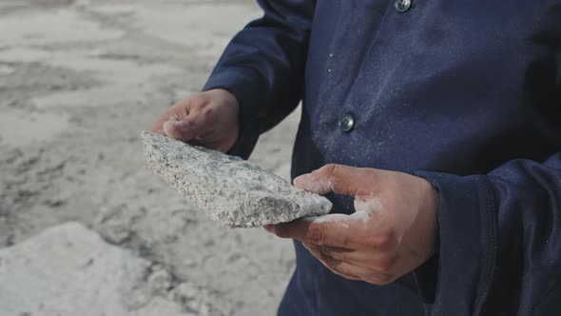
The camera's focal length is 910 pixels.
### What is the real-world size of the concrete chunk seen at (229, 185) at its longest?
Around 17.0 cm

